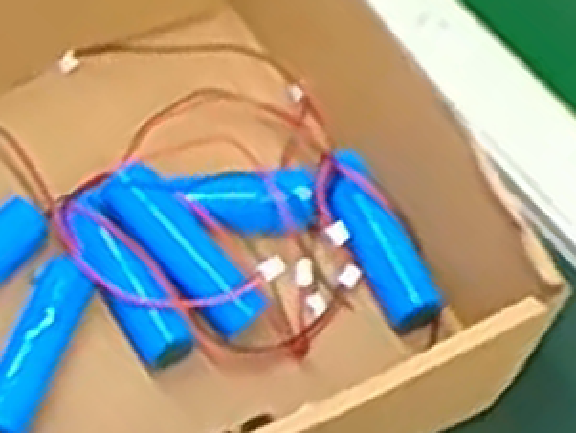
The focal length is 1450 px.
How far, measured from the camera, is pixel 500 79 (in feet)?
1.89

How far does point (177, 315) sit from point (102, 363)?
0.097 ft

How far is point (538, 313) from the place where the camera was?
43.3cm

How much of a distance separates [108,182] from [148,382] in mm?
69

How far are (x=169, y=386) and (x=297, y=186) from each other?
8.4 centimetres

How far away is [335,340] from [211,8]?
0.15 meters

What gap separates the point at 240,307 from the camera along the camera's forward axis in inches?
18.91

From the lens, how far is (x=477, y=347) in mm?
429

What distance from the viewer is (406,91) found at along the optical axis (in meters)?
0.50

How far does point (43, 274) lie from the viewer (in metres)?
0.48

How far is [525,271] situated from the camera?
1.506ft

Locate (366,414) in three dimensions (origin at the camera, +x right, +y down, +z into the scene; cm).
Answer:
(2.2, 5.6, 41.7)

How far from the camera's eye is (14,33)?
53.3cm

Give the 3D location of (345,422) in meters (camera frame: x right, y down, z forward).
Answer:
(0.016, 0.059, 0.421)

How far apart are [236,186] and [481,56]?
13.5 centimetres

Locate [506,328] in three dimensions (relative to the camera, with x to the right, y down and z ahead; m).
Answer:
(0.062, 0.032, 0.429)

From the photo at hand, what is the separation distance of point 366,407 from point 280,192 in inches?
4.27

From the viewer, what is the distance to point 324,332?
495mm
